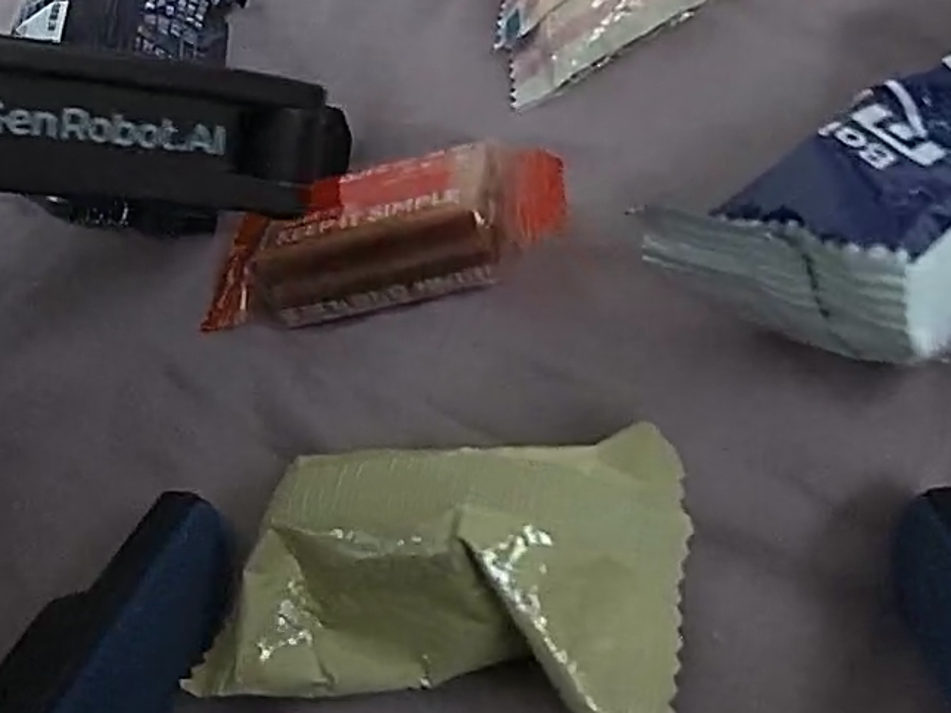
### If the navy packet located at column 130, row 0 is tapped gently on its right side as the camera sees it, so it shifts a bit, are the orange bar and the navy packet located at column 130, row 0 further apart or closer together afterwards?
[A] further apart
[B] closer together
A

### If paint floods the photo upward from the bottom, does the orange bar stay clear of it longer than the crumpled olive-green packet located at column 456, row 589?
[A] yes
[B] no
A

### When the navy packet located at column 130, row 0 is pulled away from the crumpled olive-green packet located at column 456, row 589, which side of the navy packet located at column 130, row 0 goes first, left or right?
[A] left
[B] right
A

